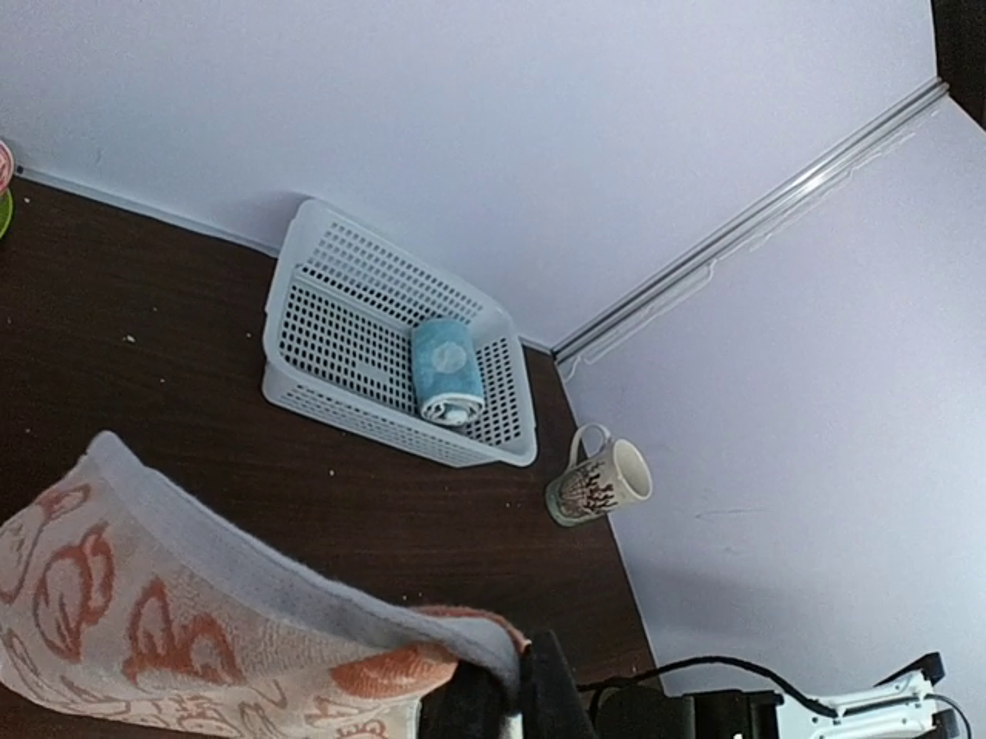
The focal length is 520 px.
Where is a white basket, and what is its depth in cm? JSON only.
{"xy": [347, 299], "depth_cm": 65.6}
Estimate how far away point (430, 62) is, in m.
0.48
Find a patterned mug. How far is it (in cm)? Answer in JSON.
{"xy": [610, 481], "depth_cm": 68.5}
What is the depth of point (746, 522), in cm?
75.9
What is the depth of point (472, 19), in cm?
44.4
